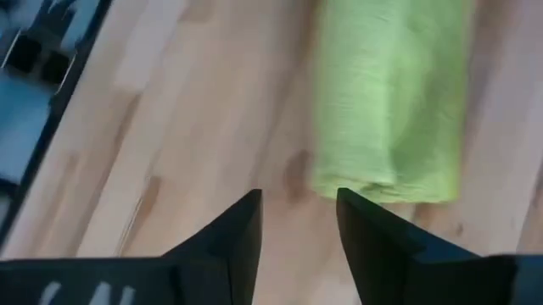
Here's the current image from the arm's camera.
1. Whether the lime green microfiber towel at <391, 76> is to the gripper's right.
Yes.
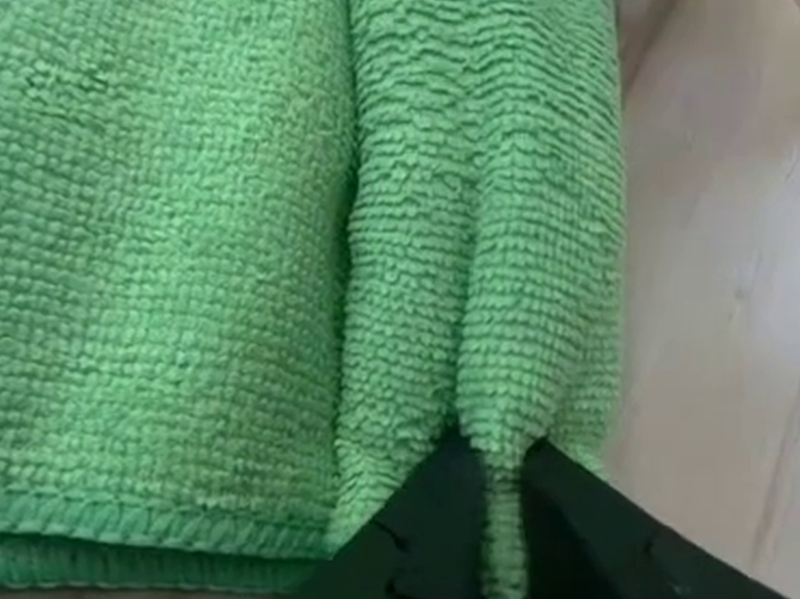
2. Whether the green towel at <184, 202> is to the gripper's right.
No.
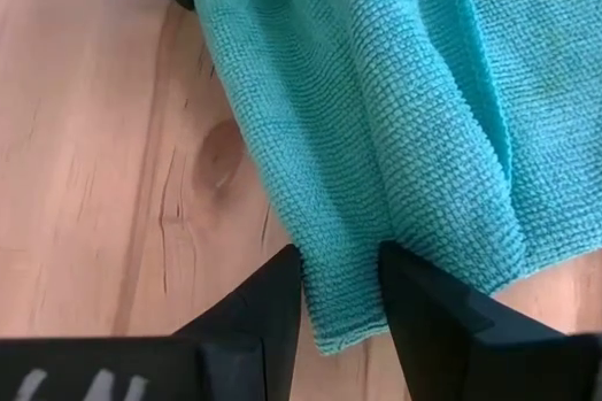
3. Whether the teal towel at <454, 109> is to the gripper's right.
Yes.
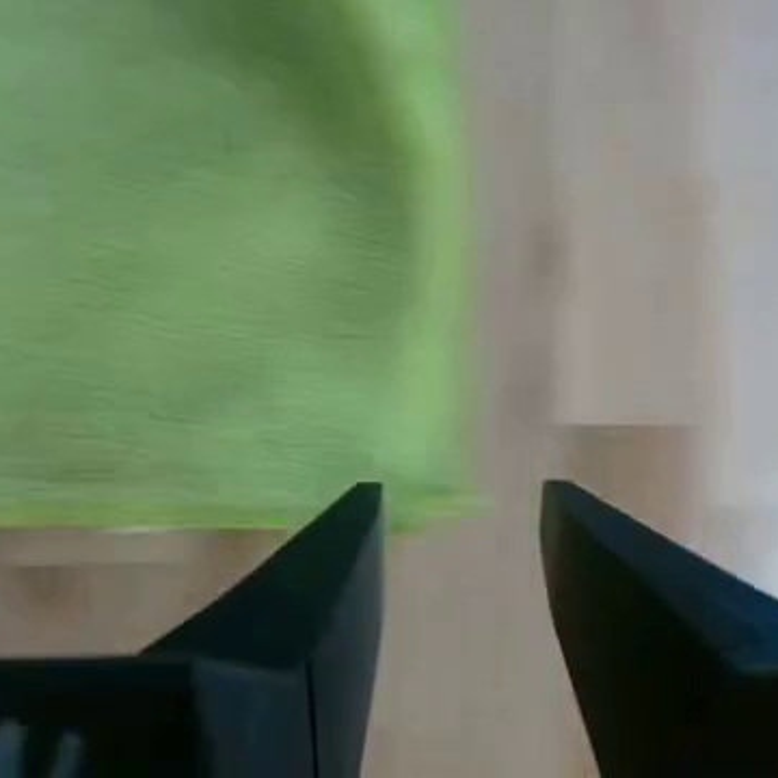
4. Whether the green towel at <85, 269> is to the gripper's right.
No.
